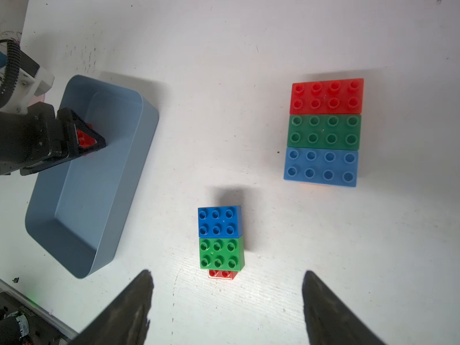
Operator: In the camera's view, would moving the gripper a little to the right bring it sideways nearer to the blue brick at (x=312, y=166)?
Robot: yes
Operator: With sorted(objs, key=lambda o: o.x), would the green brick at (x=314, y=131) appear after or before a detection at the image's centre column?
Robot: after
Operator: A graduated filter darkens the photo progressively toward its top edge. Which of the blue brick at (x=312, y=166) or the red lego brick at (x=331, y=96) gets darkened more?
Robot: the red lego brick
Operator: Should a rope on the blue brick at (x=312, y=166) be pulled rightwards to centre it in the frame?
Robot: no
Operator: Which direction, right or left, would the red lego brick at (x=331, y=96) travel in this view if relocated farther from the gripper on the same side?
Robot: right
